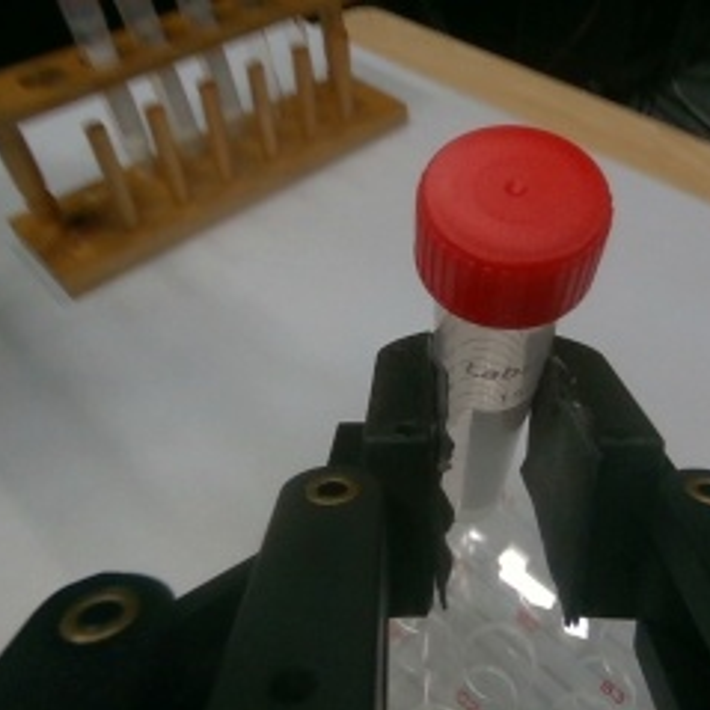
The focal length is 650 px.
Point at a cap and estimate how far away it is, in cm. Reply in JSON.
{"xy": [515, 212], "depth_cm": 5.5}
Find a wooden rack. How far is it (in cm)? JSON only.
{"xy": [99, 230], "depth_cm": 34.1}
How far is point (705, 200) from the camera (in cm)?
41.7
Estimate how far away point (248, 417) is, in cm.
28.3
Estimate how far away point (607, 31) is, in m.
1.43
